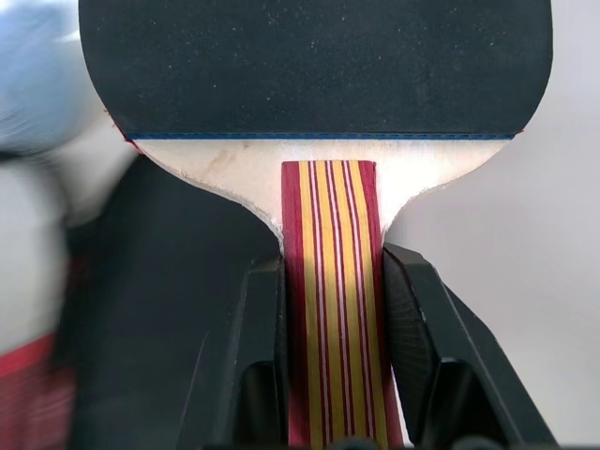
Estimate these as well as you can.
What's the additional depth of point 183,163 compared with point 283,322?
2.7 centimetres.
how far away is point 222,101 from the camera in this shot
9.9 centimetres.
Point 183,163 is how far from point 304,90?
3.8 centimetres.
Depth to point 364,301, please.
8.5 centimetres.
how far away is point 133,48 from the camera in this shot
9.6 centimetres.
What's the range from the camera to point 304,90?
10.1 centimetres.
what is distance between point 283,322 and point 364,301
2.2 centimetres.
